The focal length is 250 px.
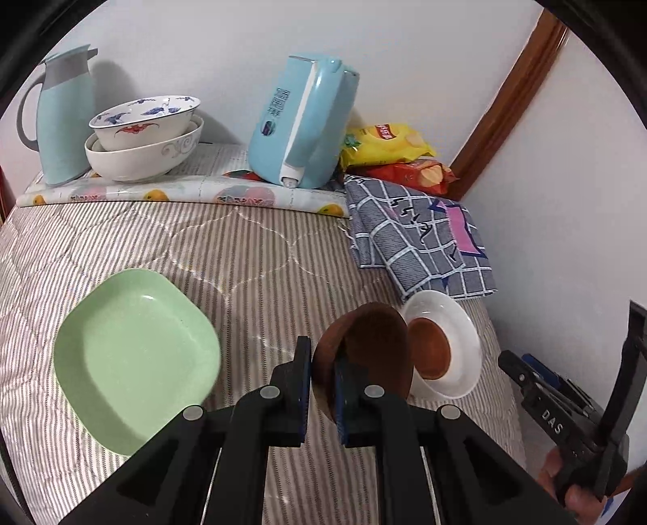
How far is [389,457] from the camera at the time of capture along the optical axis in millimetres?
47

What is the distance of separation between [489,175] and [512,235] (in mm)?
162

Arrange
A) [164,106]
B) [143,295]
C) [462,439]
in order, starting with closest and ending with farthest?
[462,439] → [143,295] → [164,106]

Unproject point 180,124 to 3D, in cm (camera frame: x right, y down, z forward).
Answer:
(-18.5, -20.7, 24.4)

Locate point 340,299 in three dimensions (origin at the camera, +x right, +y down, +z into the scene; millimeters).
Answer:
(24, 21, 282)

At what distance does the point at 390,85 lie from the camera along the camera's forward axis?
35.3 cm

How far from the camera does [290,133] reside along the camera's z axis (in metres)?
0.279

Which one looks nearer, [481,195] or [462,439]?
[462,439]

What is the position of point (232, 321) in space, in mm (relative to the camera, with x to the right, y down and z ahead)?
(-83, 39, 226)

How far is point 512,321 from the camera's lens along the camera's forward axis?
16.32 inches

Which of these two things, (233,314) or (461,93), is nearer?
(233,314)

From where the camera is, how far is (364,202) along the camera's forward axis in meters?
0.304

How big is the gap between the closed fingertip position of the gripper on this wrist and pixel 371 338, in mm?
29

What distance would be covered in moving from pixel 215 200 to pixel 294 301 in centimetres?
16.6

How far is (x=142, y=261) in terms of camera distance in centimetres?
22.2

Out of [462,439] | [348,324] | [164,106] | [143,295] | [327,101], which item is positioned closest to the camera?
[462,439]

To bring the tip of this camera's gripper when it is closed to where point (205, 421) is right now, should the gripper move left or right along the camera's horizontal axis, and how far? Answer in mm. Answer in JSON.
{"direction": "left", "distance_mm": 34}

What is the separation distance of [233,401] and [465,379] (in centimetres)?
23.2

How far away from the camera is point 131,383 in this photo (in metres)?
0.149

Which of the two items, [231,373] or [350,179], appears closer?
[231,373]

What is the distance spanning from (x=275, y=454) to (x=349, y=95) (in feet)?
1.376

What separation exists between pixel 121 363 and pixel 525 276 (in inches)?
25.60

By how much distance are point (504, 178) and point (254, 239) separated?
1.818 feet

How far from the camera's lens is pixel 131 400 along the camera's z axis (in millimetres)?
141

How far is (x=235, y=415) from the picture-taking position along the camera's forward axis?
2.43 inches

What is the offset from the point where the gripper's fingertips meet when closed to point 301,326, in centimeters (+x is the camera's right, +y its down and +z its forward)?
(-1.8, 1.2, 11.6)

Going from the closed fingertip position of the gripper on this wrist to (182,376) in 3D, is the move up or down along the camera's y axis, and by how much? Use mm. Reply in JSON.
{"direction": "down", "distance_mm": 44}
